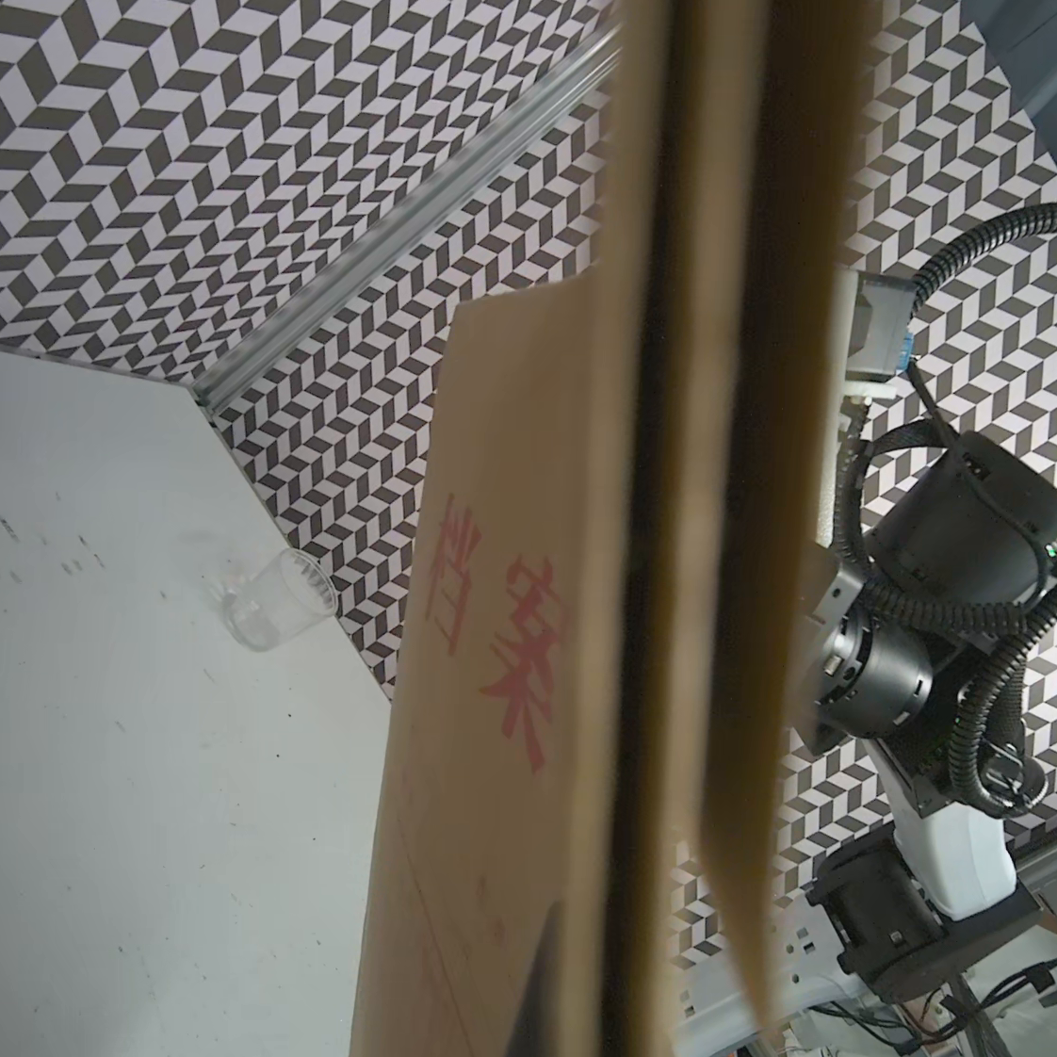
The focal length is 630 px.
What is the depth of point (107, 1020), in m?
0.35
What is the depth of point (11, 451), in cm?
49.1
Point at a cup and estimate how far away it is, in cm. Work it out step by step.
Location: (284, 602)
Endpoints: (261, 571), (297, 634)
Apparent size = √((297 - 261)² + (634 - 571)²) = 73 px
Actual size ≈ 6.6 cm
Depth = focal length · actual size / apparent size = 630 · 6.6 / 73 = 57.0 cm
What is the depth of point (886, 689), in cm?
25.3
